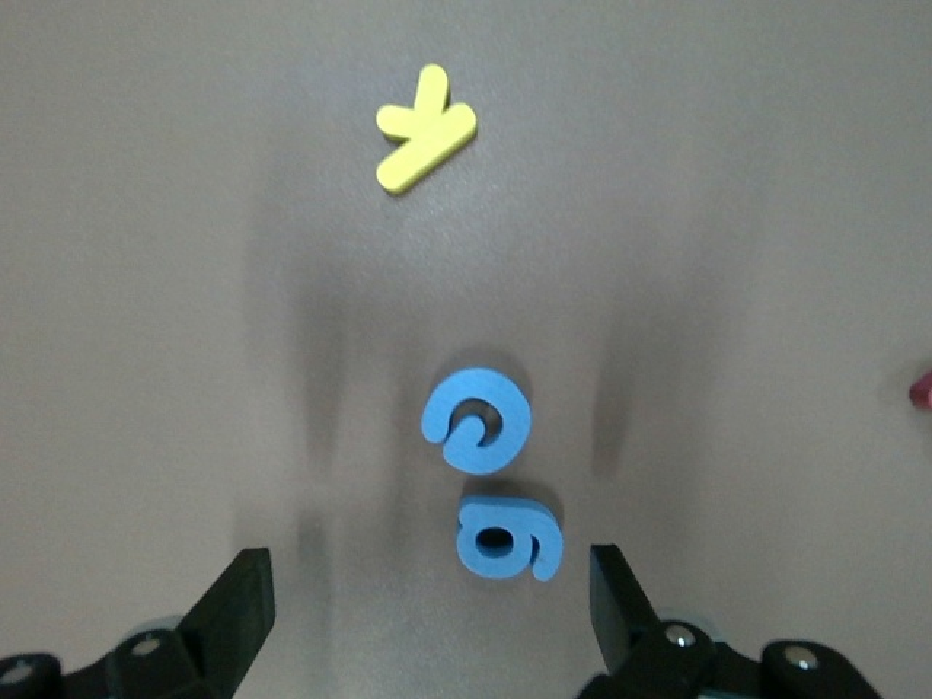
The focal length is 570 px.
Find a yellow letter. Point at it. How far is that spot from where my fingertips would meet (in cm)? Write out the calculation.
Where the fingertips would meet: at (431, 556), depth: about 16.4 cm
Yellow letter: at (424, 127), depth: about 15.9 cm
Ahead = object depth - fingertip depth = 15.9 - 16.4 = -0.5 cm
Right of the fingertips: about -0.2 cm
Down from the fingertips: about -12.3 cm
Distance = sqrt(ahead^2 + right^2 + down^2) = sqrt((-0.5)^2 + (-0.2)^2 + (-12.3)^2) = 12.3 cm
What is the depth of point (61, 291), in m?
0.172
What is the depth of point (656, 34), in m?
0.162
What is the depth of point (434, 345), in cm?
17.2
